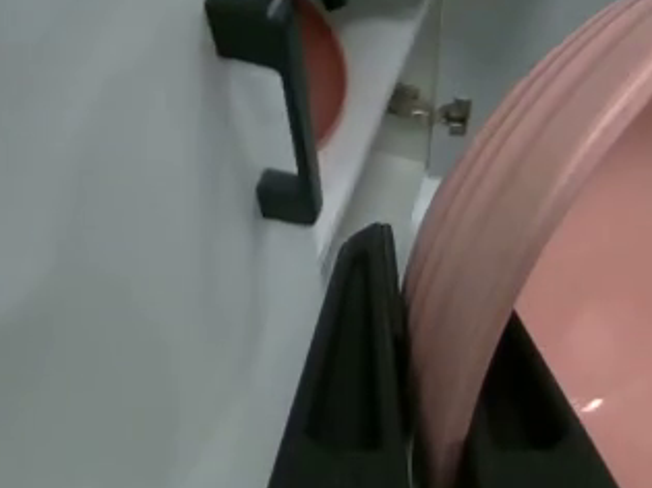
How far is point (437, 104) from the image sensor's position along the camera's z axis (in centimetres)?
72.3

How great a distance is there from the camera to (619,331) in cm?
14.8

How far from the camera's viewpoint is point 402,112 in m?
0.75

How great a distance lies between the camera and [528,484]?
6.8 centimetres

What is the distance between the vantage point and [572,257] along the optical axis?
0.460 ft

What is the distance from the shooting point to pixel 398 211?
0.81 metres

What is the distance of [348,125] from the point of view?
520mm
